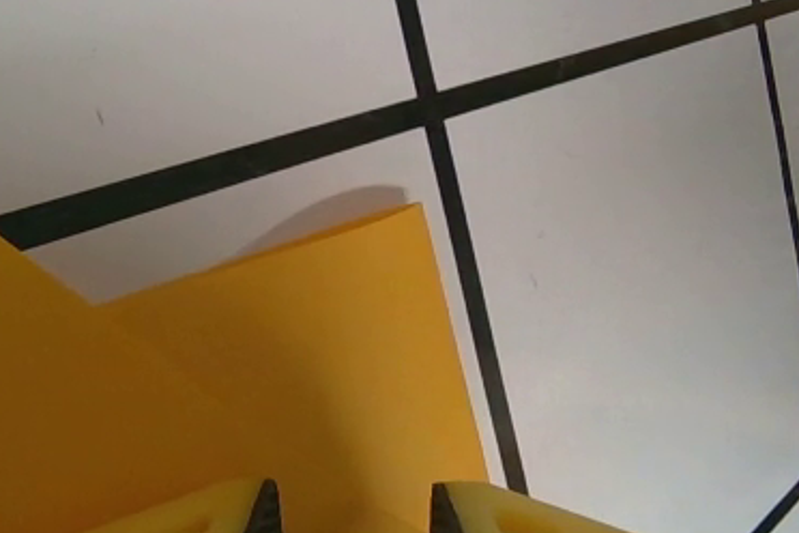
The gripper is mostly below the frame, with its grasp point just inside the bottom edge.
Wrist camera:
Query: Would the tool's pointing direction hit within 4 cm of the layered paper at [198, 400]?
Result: Yes
